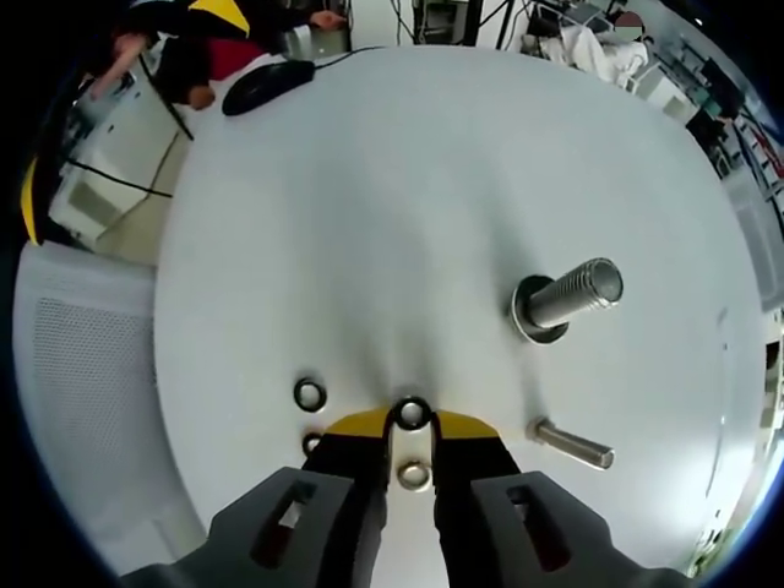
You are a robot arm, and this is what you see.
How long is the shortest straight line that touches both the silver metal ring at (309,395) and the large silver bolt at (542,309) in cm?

9.7 centimetres

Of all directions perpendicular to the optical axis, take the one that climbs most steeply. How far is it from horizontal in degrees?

15°

